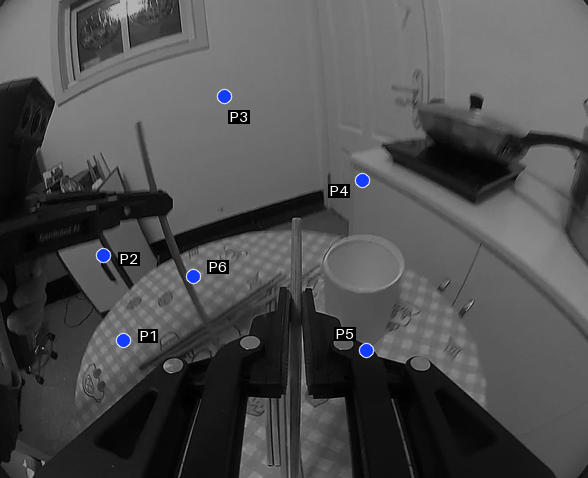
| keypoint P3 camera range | 50.9 inches |
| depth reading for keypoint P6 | 15.8 inches |
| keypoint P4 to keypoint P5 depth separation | 20.4 inches |
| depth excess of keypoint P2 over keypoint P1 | 23.5 inches |
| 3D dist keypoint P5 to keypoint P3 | 62.1 inches |
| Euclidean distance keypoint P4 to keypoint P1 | 24.0 inches |
